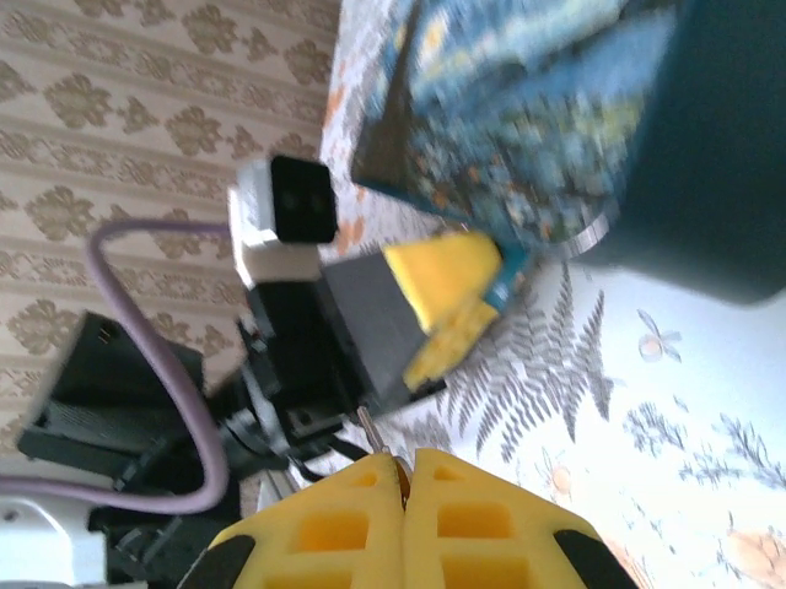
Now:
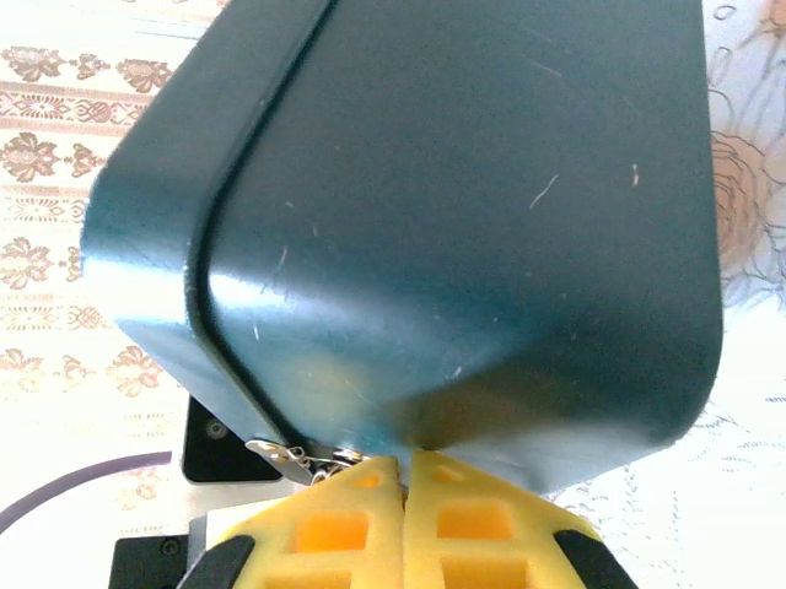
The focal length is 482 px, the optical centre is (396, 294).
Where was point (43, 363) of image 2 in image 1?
out of view
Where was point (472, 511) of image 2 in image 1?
moved
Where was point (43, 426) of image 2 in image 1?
out of view
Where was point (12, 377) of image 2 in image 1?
out of view
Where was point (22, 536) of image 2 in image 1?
out of view
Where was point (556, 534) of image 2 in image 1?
on the gripper
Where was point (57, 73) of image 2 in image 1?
out of view
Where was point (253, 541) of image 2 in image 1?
on the gripper
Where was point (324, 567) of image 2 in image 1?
on the gripper
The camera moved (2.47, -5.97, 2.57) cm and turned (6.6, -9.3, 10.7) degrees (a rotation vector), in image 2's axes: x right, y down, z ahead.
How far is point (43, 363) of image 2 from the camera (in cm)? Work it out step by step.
Same point in image 1: out of view, so can't triangulate
Depth by eye ≈ 59.9 cm
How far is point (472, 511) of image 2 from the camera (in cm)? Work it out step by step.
Same point in image 1: it moved, so can't triangulate
Depth by eye ≈ 7.1 cm
